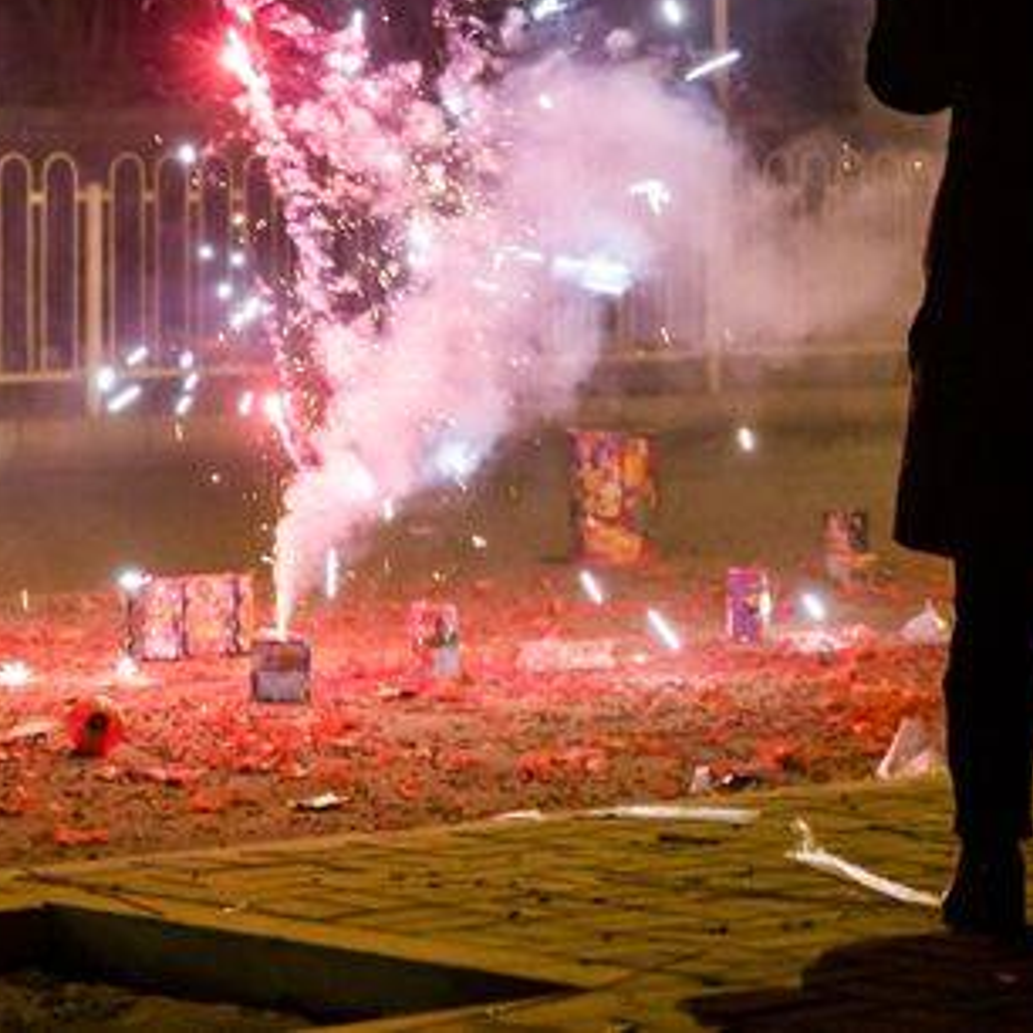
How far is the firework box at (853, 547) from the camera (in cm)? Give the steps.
Opposite edges: (848, 509), (851, 586)
Physical span ~ 24.6 cm
Span in pixels = sqrt((851 - 848)**2 + (586 - 509)**2) = 77 px
Focal length ~ 3630 px
Distance = focal length * physical span / span in pixels = 3630 * 24.6 / 77 = 1159.7 cm
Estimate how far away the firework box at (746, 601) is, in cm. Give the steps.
Opposite edges: (749, 566), (749, 645)
Physical span ~ 21.8 cm
Span in pixels = 645 - 566 = 79 px
Distance = focal length * physical span / span in pixels = 3630 * 21.8 / 79 = 1001.7 cm
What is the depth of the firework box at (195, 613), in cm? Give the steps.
Opposite edges: (122, 619), (248, 619)
Physical span ~ 32.9 cm
Span in pixels = 248 - 122 = 126 px
Distance = focal length * physical span / span in pixels = 3630 * 32.9 / 126 = 947.8 cm
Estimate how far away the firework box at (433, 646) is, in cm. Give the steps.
Opposite edges: (435, 600), (440, 682)
Physical span ~ 20.7 cm
Span in pixels = sqrt((440 - 435)**2 + (682 - 600)**2) = 82 px
Distance = focal length * physical span / span in pixels = 3630 * 20.7 / 82 = 916.4 cm
